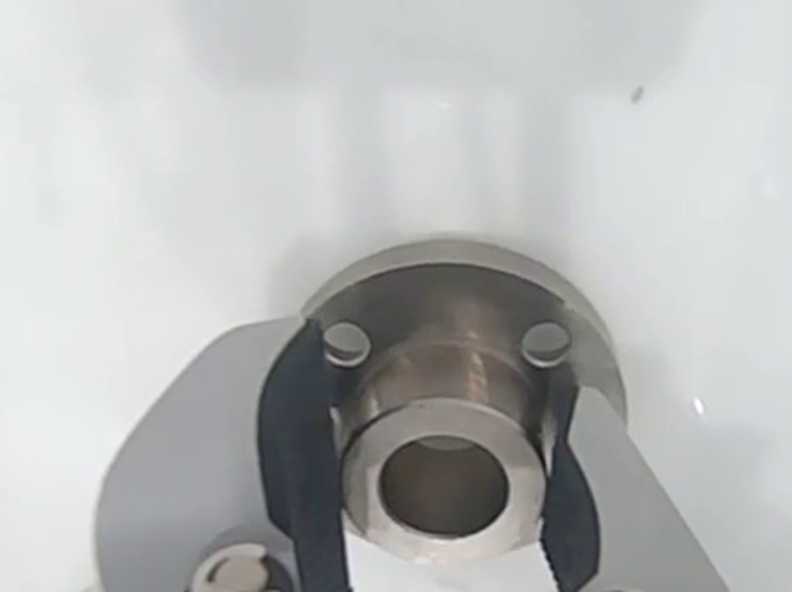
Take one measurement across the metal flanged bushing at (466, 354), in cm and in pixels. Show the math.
Actual span: about 4.8 cm
Opposite edges: (445, 239), (503, 552)
Span in the image = sqrt((503 - 445)^2 + (552 - 239)^2) = 318 px
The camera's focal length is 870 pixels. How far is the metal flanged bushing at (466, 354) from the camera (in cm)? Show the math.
Distance = focal length * actual span / span in the image = 870 * 4.8 / 318 = 13.1 cm
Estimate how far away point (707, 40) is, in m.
0.114
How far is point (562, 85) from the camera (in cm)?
11.9
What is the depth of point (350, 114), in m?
0.123
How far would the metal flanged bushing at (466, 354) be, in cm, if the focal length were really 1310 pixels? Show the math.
Distance = focal length * actual span / span in the image = 1310 * 4.8 / 318 = 19.8 cm
